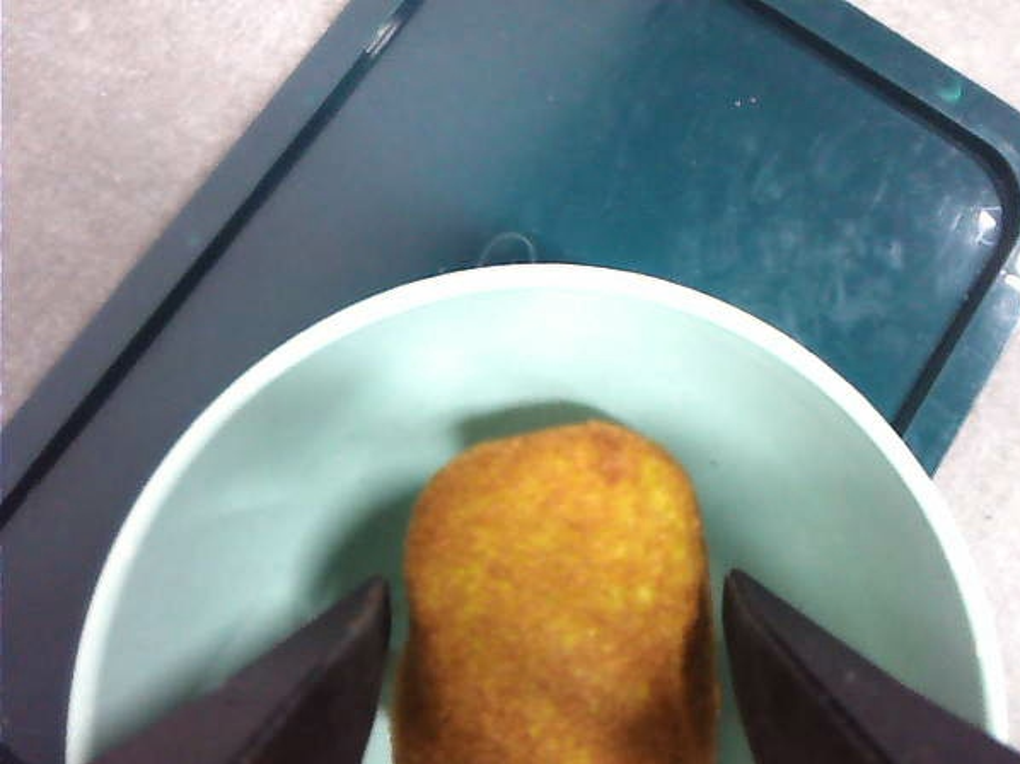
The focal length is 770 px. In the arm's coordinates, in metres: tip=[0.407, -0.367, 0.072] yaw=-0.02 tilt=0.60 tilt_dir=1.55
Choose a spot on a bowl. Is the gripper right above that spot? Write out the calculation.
Bowl: at (222, 495)
Going straight down, the gripper lands at: (565, 596)
Gap right in the image ≈ -0.050 m
Gap up in the image ≈ 0.015 m
Image right, in the arm's axes = (cos(yaw), sin(yaw)) = (cos(-0.02), sin(-0.02)) = (1.000, -0.020)
Image up, in the arm's axes = (-sin(yaw), cos(yaw)) = (0.020, 1.000)
Move = gap right * image right + gap up * image up = -0.050 * (1.000, -0.020) + 0.015 * (0.020, 1.000) = (-0.050, 0.016) m
Target = tip + move = (0.407, -0.367) + (-0.050, 0.016) = (0.357, -0.351) m
Length of the move = sqrt((-0.050)^2 + 0.016^2) = 0.052 m
Lined up (within 0.02 m)? 0.052 >= 0.02, so no
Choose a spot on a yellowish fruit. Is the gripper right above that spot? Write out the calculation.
Yellowish fruit: at (555, 682)
Going straight down, the gripper lands at: (565, 596)
Gap right in the image ≈ -0.002 m
Gap up in the image ≈ -0.012 m
Image right, in the arm's axes = (cos(yaw), sin(yaw)) = (cos(-0.02), sin(-0.02)) = (1.000, -0.020)
Image up, in the arm's axes = (-sin(yaw), cos(yaw)) = (0.020, 1.000)
Move = gap right * image right + gap up * image up = -0.002 * (1.000, -0.020) + (-0.012) * (0.020, 1.000) = (-0.002, -0.012) m
Target = tip + move = (0.407, -0.367) + (-0.002, -0.012) = (0.405, -0.379) m
Length of the move = sqrt((-0.002)^2 + (-0.012)^2) = 0.012 m
Lined up (within 0.02 m)? 0.012 < 0.02, so yes
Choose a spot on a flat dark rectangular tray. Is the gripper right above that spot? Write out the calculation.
Flat dark rectangular tray: at (683, 154)
Going straight down, the gripper lands at: (565, 596)
Gap right in the image ≈ 0.029 m
Gap up in the image ≈ 0.100 m
Image right, in the arm's axes = (cos(yaw), sin(yaw)) = (cos(-0.02), sin(-0.02)) = (1.000, -0.020)
Image up, in the arm's axes = (-sin(yaw), cos(yaw)) = (0.020, 1.000)
Move = gap right * image right + gap up * image up = 0.029 * (1.000, -0.020) + 0.100 * (0.020, 1.000) = (0.031, 0.099) m
Target = tip + move = (0.407, -0.367) + (0.031, 0.099) = (0.438, -0.268) m
Length of the move = sqrt(0.031^2 + 0.099^2) = 0.104 m
Lined up (within 0.02 m)? 0.104 >= 0.02, so no
